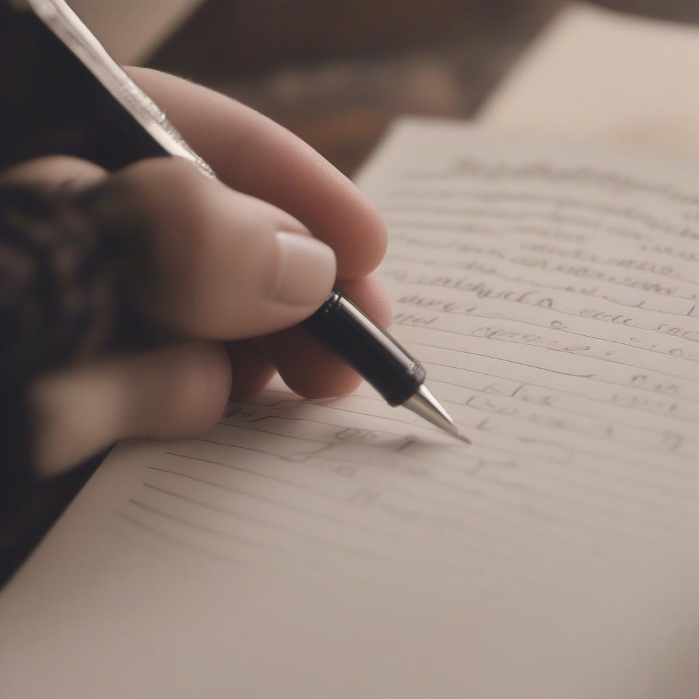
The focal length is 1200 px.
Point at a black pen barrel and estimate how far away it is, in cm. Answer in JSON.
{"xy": [367, 349], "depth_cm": 24.5}
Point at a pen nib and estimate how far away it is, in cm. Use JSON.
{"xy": [433, 412], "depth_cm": 24.4}
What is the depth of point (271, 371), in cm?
27.0
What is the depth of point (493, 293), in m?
0.280
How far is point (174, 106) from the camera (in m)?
0.271
